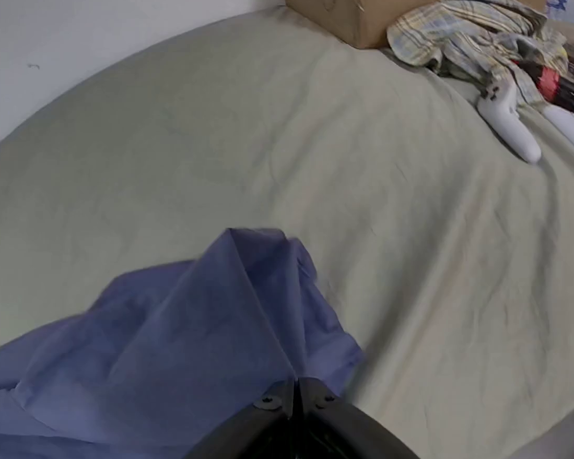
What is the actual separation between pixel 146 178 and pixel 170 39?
77.8cm

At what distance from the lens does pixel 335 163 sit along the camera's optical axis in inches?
11.50

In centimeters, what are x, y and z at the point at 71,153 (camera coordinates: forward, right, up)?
(44.8, -39.7, 14.7)

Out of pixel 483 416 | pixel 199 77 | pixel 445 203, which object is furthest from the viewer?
pixel 199 77

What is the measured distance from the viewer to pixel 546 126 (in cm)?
27.9

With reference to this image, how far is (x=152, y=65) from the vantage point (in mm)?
651

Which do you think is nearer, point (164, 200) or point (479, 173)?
point (479, 173)

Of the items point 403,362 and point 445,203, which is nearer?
point 403,362

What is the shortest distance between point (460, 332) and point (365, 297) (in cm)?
7.3

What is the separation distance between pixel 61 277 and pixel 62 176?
0.764 feet

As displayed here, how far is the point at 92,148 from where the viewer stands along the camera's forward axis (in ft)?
1.42

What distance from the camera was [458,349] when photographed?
6.50 inches

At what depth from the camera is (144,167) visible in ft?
1.16

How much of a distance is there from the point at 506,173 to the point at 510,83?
142 mm

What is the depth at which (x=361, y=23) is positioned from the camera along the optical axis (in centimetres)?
45.0

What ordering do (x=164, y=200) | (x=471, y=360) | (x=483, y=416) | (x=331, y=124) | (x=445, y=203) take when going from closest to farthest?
(x=483, y=416), (x=471, y=360), (x=445, y=203), (x=164, y=200), (x=331, y=124)

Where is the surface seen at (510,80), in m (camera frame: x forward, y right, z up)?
(0.293, 0.294, 0.210)

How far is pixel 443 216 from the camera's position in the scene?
231 millimetres

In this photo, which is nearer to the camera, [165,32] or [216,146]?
[216,146]

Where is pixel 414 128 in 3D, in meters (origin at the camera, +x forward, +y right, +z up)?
(0.308, 0.144, 0.118)

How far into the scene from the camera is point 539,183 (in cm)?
23.5

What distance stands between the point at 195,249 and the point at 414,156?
0.23m

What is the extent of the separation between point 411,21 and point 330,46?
162 millimetres
